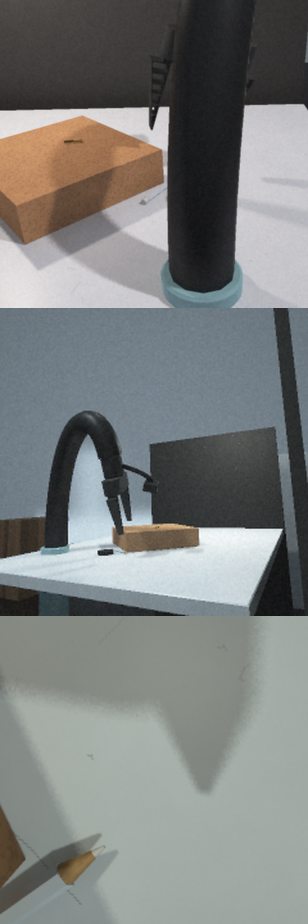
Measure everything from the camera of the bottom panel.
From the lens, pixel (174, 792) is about 8 inches away.
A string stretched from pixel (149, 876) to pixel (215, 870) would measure 1 inch.
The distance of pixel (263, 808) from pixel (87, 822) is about 2 inches.
